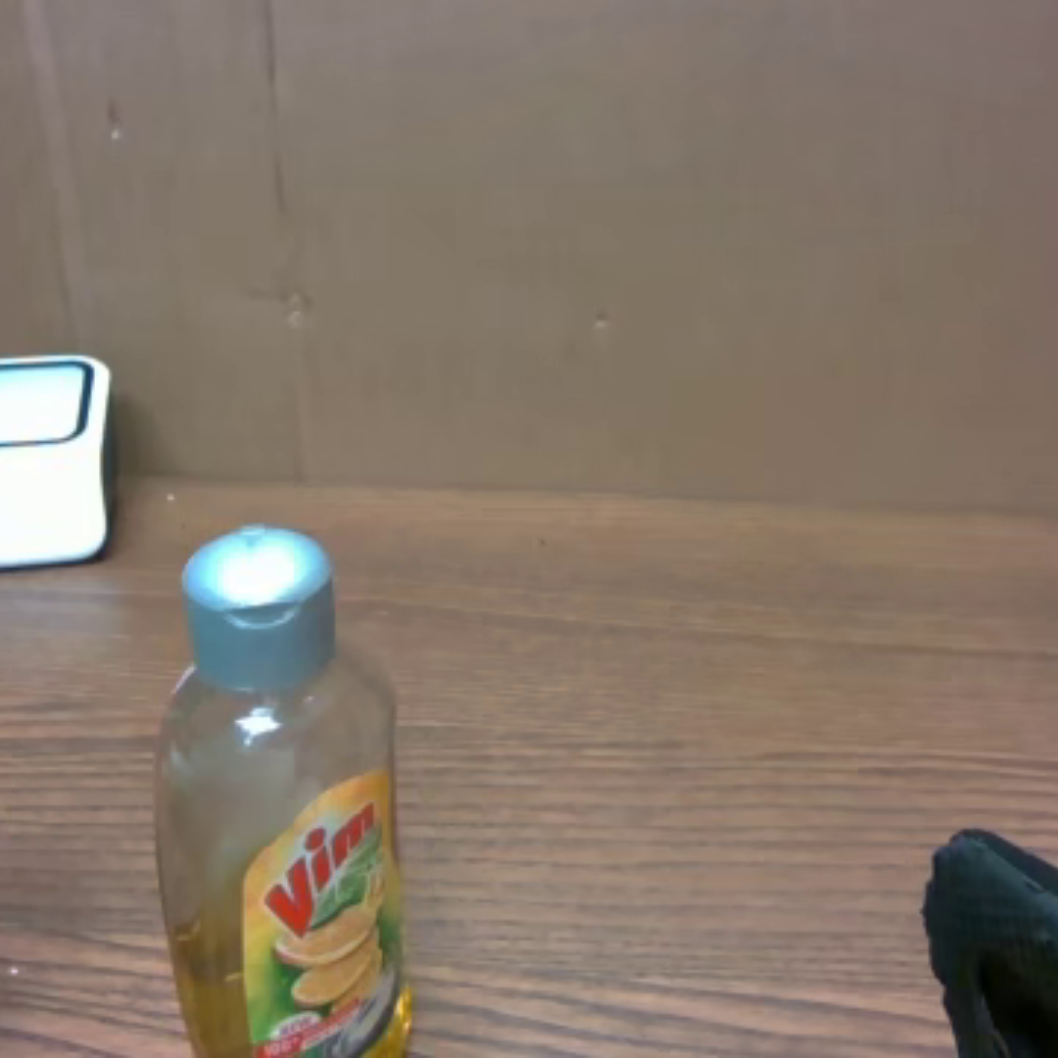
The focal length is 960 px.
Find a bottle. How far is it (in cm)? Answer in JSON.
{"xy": [277, 803], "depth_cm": 20.6}
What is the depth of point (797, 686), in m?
0.436
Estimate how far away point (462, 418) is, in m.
0.617
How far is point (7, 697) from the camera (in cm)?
42.3
